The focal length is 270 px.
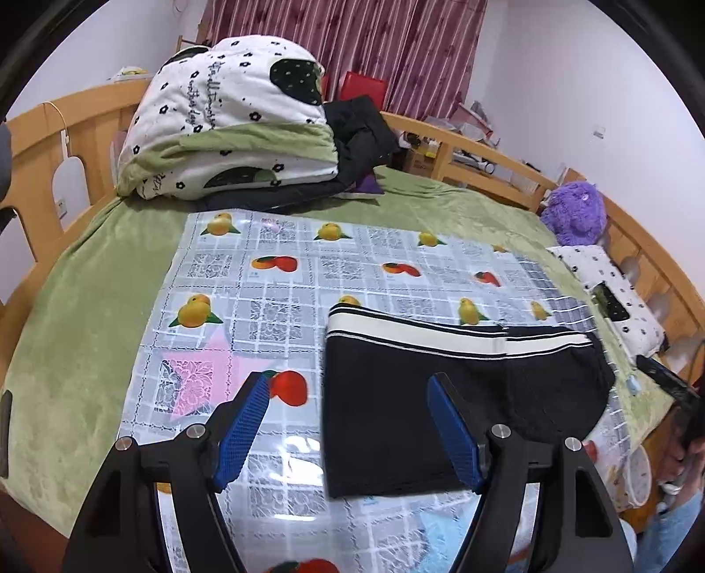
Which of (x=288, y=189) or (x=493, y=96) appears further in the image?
(x=493, y=96)

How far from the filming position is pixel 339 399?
0.937 feet

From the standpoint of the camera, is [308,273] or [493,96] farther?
[493,96]

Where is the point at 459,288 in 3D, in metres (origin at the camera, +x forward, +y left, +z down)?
(0.548, -0.240, -0.038)

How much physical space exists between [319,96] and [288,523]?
828mm

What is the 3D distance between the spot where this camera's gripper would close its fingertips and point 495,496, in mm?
92

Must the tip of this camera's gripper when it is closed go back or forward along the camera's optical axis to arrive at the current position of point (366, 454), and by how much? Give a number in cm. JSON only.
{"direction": "forward", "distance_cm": 11.4}

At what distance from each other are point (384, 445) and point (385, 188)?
0.841m

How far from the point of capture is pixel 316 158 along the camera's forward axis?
58.6 centimetres

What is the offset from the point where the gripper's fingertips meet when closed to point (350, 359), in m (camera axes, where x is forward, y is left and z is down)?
(0.193, -0.002, 0.030)

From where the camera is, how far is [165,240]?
48.3cm

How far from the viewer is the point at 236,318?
15.16 inches

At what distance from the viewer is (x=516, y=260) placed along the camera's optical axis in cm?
69.1

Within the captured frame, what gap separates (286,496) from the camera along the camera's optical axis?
22.7cm

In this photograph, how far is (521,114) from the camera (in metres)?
1.408

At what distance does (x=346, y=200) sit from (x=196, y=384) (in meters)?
0.642

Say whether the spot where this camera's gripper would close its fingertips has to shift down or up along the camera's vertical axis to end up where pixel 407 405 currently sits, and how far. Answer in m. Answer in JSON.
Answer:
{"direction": "down", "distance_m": 0.081}

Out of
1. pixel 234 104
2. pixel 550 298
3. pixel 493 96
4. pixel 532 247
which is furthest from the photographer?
pixel 493 96

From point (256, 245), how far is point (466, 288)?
0.456 m

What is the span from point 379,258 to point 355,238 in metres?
0.079

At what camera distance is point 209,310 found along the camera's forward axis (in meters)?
0.382

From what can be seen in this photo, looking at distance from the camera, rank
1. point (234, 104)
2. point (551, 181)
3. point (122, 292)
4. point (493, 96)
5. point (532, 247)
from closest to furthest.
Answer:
point (122, 292) < point (234, 104) < point (532, 247) < point (551, 181) < point (493, 96)

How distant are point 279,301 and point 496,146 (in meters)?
2.395

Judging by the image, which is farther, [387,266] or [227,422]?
[387,266]

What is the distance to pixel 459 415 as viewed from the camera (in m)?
0.081

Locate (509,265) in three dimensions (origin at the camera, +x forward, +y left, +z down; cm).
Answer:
(66.8, -45.9, -11.4)

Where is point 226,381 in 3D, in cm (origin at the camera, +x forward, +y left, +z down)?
(31.0, 15.4, 9.6)
